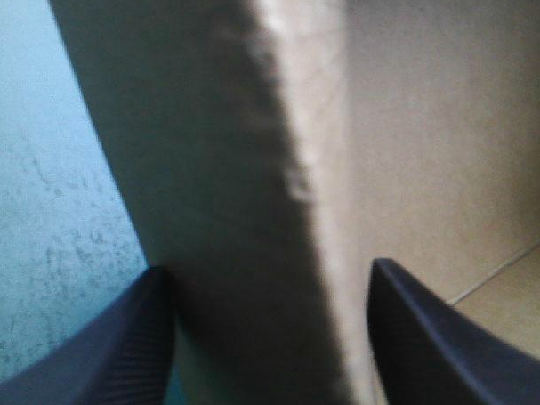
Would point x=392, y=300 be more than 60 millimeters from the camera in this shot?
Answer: yes
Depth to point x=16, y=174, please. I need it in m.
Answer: 0.311
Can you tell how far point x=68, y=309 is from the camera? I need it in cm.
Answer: 29.0
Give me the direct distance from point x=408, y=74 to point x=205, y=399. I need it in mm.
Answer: 161
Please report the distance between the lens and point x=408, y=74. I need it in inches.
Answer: 8.1
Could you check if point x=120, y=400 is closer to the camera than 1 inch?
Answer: no
